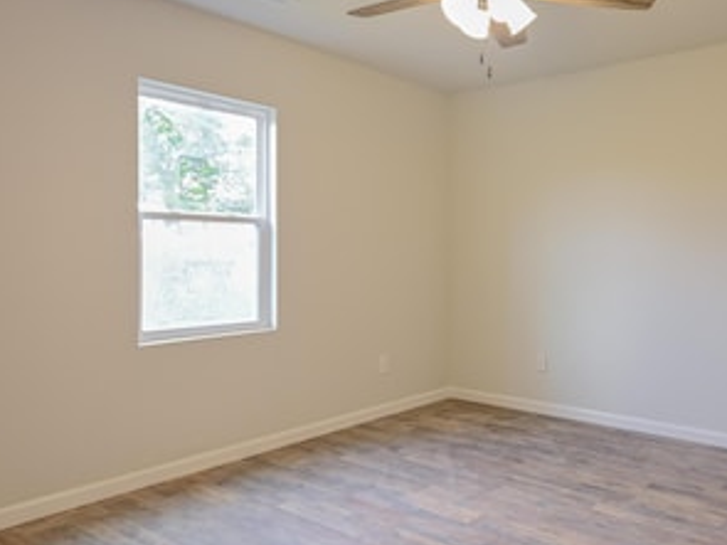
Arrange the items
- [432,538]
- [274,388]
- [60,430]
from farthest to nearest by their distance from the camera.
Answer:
1. [274,388]
2. [60,430]
3. [432,538]

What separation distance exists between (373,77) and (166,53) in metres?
1.51

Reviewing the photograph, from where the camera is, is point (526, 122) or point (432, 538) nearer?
point (432, 538)

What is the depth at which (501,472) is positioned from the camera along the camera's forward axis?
348 centimetres

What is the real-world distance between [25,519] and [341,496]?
4.49 feet

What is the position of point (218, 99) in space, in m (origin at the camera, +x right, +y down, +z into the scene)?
(-0.78, -1.00, 3.88)

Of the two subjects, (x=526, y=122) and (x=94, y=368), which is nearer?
(x=94, y=368)

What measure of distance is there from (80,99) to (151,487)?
1965 mm

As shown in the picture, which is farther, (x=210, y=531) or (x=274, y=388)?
(x=274, y=388)

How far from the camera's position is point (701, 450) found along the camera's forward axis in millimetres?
3600

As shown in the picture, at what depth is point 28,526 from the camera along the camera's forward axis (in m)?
3.23

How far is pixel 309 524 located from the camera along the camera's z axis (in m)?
3.01

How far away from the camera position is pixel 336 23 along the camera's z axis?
3.75m

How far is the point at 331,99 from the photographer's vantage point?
4.39 meters

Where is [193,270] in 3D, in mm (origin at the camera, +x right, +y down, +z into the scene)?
(-904, -24, 3912)

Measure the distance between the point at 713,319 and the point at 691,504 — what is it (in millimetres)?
1316

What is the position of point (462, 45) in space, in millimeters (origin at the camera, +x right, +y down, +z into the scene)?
(653, -1446, 3941)

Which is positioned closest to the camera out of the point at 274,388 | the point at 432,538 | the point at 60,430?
the point at 432,538

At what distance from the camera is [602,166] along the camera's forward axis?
422cm

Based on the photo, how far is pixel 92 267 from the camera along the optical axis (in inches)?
136

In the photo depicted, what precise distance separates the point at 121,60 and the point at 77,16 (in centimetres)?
26

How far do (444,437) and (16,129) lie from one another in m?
2.85

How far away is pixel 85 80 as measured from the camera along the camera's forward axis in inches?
134
